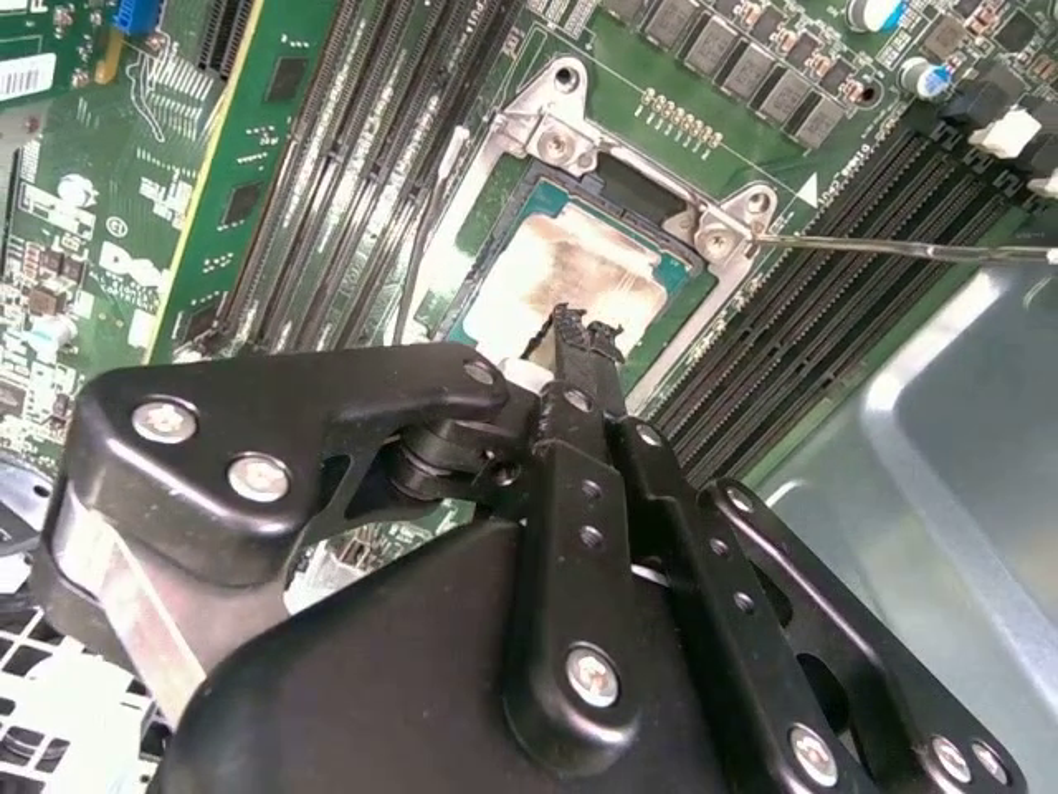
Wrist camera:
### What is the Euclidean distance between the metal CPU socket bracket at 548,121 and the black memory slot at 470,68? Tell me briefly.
roughly 0.8 inches

